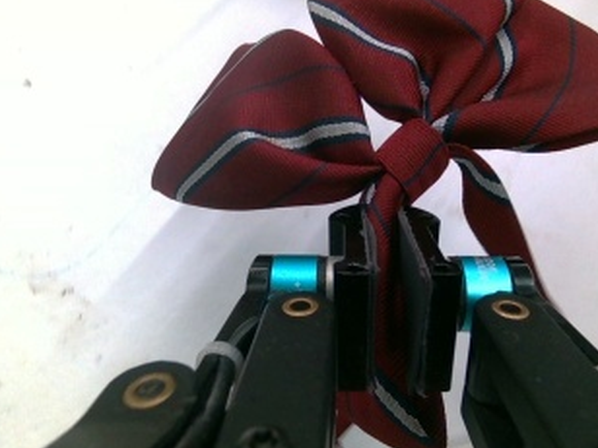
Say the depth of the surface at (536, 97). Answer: Approx. 90 millimetres.
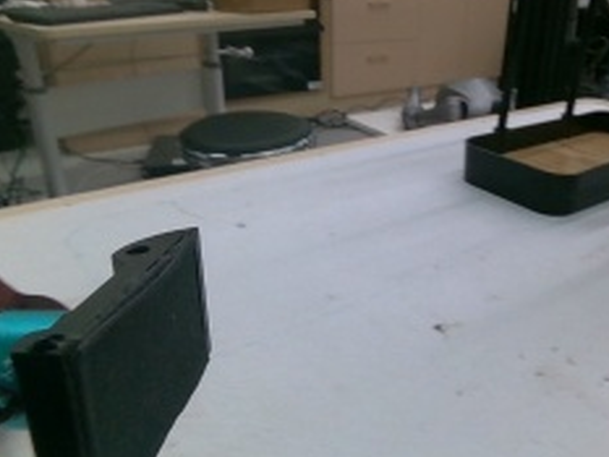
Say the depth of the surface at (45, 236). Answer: Approx. 354 millimetres.
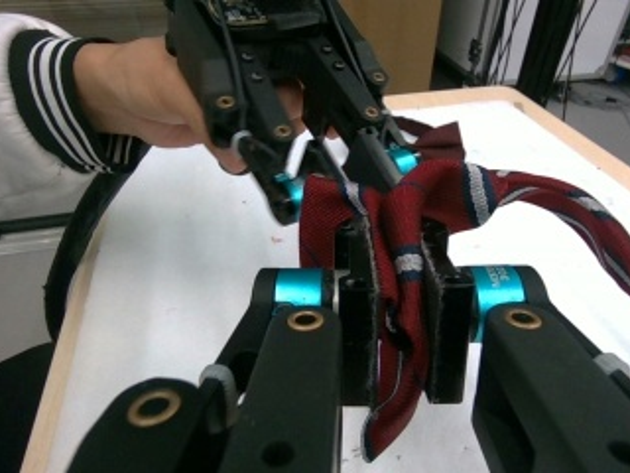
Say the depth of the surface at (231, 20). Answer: Approx. 171 millimetres.
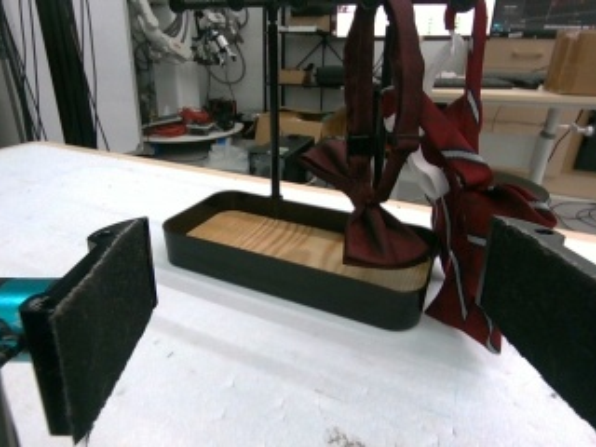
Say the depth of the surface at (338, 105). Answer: Approx. 3077 millimetres.
